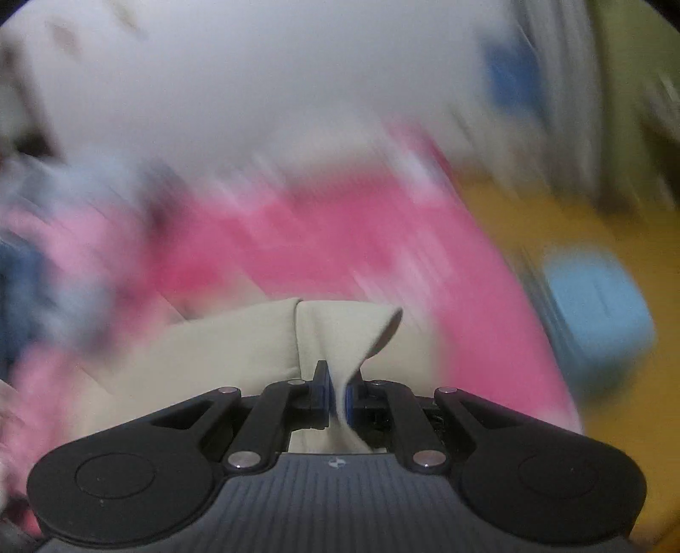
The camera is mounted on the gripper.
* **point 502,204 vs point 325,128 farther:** Point 502,204
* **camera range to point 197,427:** 7 cm
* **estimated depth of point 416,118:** 129 cm
